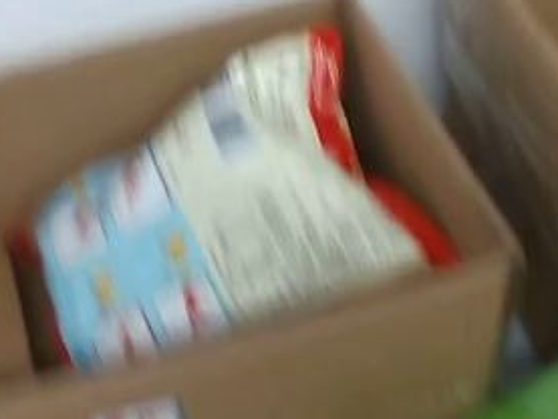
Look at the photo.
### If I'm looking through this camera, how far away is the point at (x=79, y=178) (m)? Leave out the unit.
0.648

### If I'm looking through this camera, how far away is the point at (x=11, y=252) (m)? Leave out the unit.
0.683

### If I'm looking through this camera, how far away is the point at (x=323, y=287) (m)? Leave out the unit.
0.553

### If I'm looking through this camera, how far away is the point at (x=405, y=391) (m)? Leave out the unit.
0.538

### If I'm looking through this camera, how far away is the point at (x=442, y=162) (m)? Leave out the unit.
0.556

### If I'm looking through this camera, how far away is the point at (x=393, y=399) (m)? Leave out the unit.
0.538

